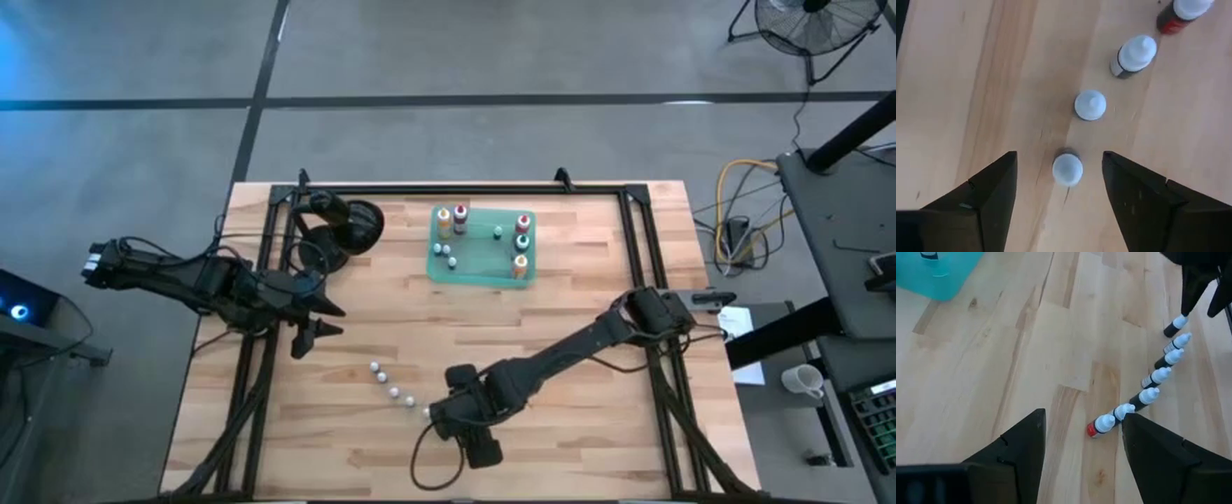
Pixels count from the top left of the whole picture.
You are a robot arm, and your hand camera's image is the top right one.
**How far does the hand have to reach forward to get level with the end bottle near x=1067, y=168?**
Approximately 0.5 in.

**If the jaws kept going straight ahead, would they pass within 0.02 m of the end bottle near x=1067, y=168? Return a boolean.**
True

